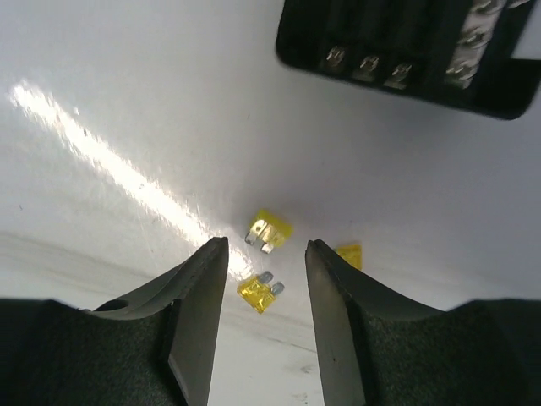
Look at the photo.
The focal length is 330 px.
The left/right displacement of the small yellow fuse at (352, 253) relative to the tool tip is 45mm right.
